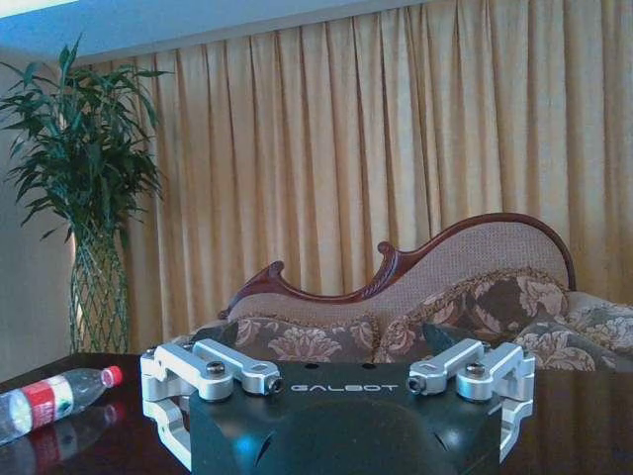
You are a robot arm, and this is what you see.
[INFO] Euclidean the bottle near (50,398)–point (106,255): 1.78 m
